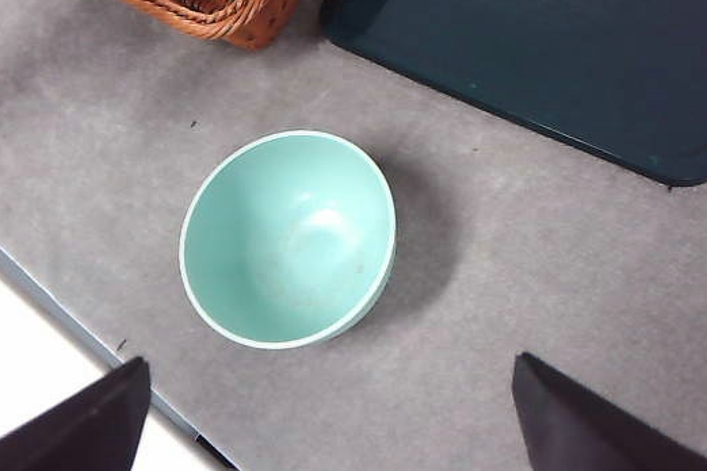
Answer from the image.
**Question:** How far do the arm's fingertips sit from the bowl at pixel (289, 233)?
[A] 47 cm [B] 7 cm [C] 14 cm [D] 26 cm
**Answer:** [D]

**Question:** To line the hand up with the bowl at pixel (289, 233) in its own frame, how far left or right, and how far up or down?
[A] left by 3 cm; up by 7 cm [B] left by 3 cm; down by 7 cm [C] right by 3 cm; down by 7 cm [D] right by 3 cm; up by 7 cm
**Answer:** [B]

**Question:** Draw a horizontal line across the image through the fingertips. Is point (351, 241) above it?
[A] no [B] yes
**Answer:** [B]

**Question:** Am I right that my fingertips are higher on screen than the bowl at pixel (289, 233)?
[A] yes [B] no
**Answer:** [B]

